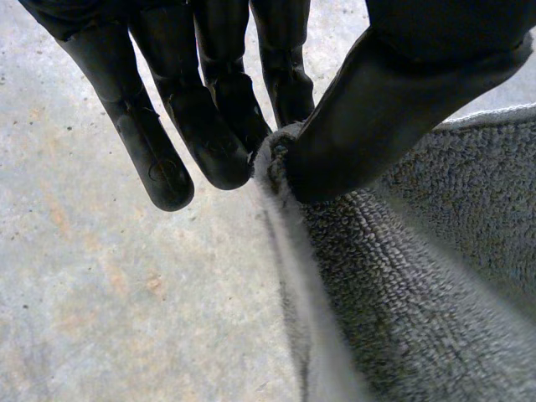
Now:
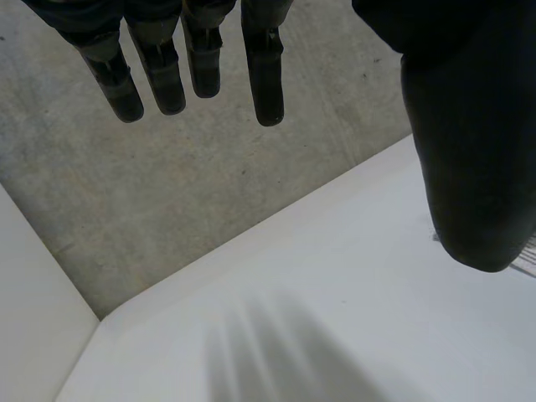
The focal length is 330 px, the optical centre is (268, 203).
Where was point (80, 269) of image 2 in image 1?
out of view
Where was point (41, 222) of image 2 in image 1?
out of view
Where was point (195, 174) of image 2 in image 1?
out of view
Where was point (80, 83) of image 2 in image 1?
[93, 344]
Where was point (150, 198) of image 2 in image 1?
out of view
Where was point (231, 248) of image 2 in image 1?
out of view
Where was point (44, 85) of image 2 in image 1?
[56, 349]
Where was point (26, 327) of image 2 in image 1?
out of view
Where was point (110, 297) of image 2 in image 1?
out of view
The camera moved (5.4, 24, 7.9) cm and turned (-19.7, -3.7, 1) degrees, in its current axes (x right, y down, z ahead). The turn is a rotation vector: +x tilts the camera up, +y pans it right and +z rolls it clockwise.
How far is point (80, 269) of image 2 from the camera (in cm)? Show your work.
Match in image 1: out of view, so can't triangulate
Depth ~ 57.4 cm
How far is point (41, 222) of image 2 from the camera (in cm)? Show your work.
Match in image 1: out of view, so can't triangulate
Depth ~ 55.1 cm
